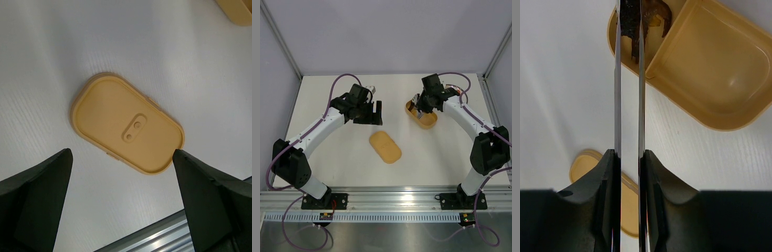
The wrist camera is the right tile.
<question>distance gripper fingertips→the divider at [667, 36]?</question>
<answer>About 0.141 metres.</answer>
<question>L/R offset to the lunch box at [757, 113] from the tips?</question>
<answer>Around 0.127 metres right.</answer>
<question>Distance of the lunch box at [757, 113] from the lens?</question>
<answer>Its depth is about 0.205 metres.</answer>
